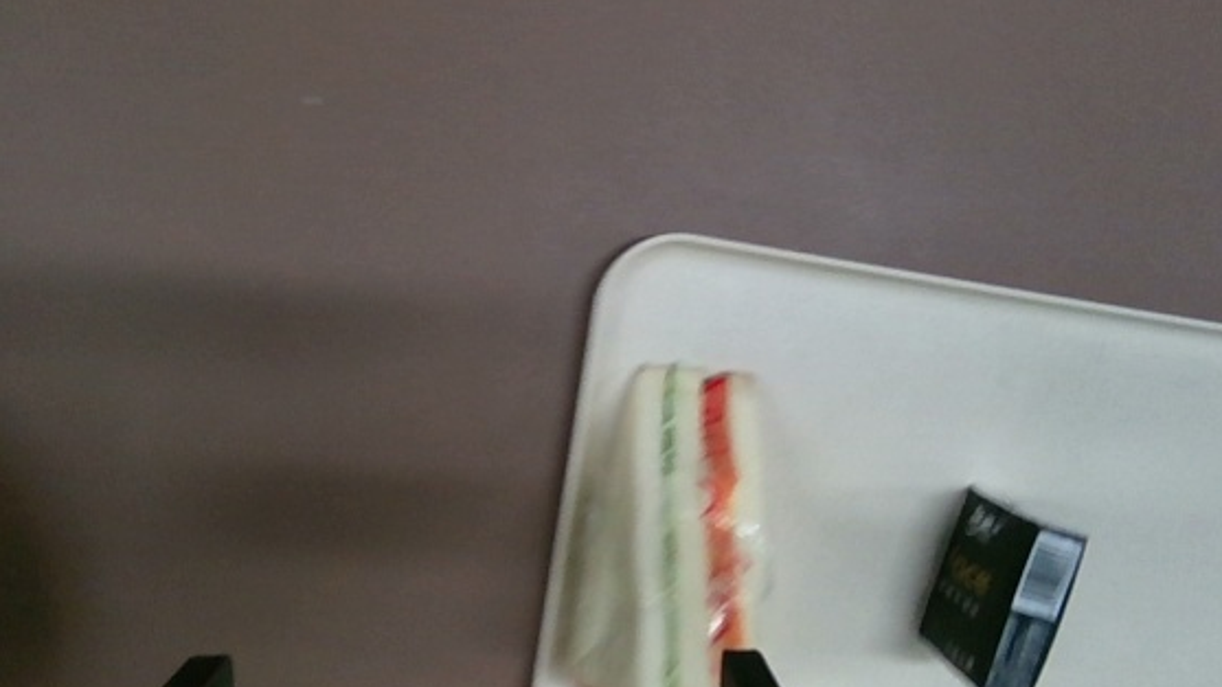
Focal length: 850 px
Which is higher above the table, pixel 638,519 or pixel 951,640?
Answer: pixel 638,519
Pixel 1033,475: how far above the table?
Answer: 0 cm
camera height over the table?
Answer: 36 cm
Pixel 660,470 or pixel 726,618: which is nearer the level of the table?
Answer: pixel 660,470
